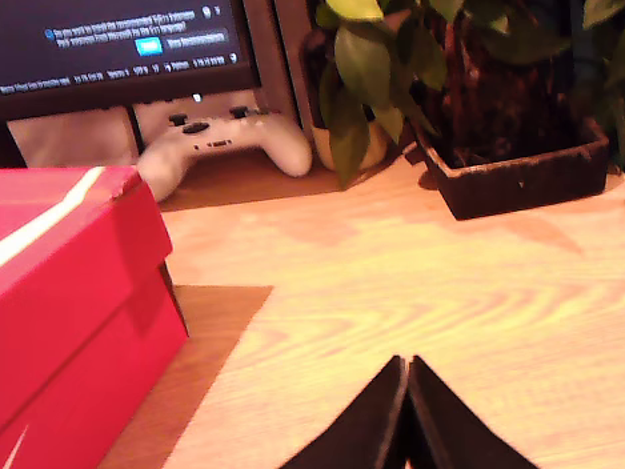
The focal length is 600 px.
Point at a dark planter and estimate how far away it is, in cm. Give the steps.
Pixel: (565, 175)
Edges: (433, 175), (606, 164)
Span in pixels = sqrt((606 - 433)**2 + (175 - 164)**2) = 173 px
True span ~ 12.4 cm
Distance from the camera = focal length * true span / span in pixels = 600 * 12.4 / 173 = 43.0 cm
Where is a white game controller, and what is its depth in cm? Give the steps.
Pixel: (163, 165)
Edges: (138, 163), (303, 134)
Span in pixels = sqrt((303 - 138)**2 + (163 - 134)**2) = 168 px
True span ~ 14.6 cm
Distance from the camera = focal length * true span / span in pixels = 600 * 14.6 / 168 = 52.1 cm
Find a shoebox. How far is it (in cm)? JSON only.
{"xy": [73, 329], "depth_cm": 26.4}
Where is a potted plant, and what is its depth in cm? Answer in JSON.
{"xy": [449, 45], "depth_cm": 45.3}
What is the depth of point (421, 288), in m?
0.379
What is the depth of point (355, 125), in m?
0.494
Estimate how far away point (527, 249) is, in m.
0.402
